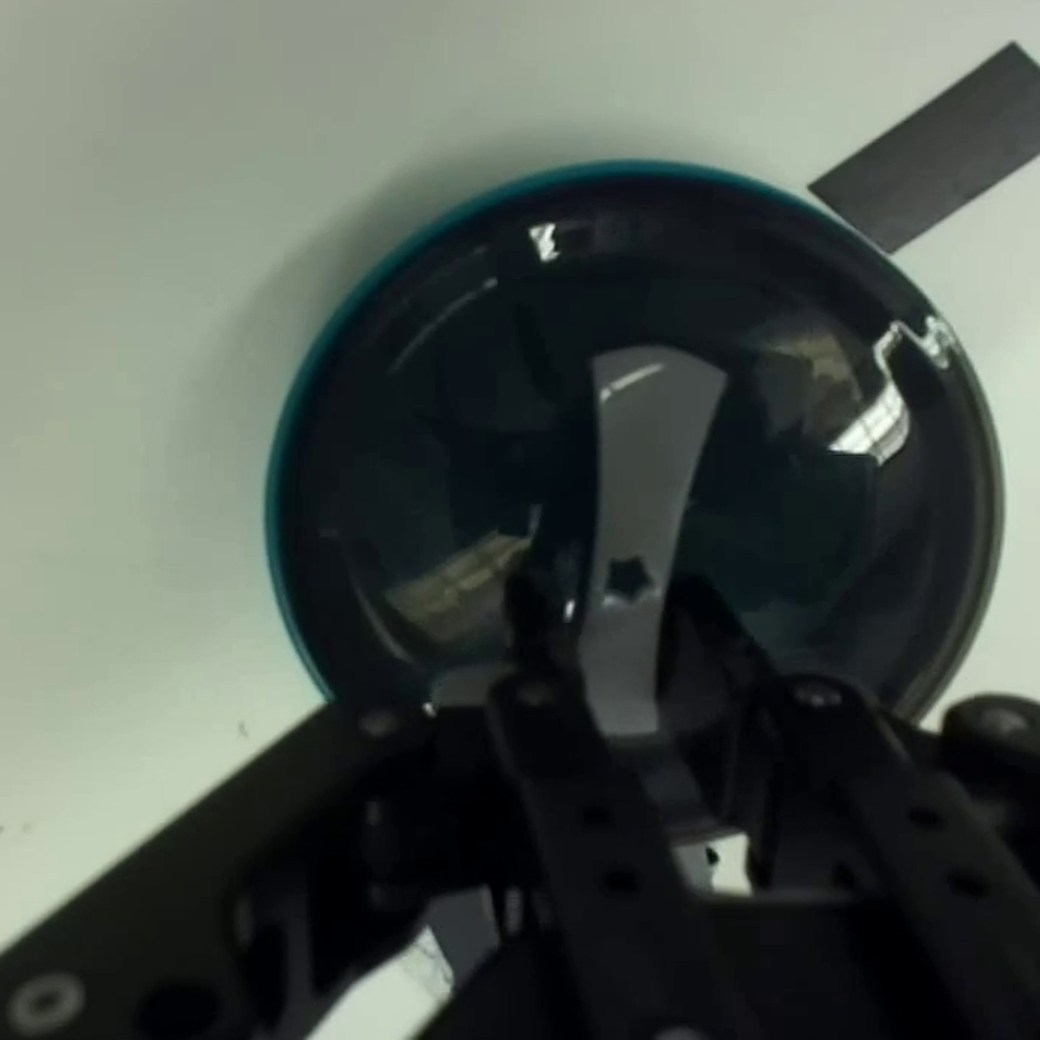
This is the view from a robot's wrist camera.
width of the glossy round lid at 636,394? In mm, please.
It measures about 81 millimetres.
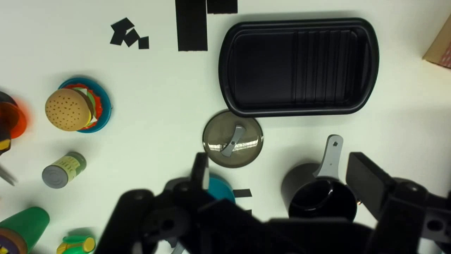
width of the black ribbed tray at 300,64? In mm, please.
It measures about 149 millimetres.
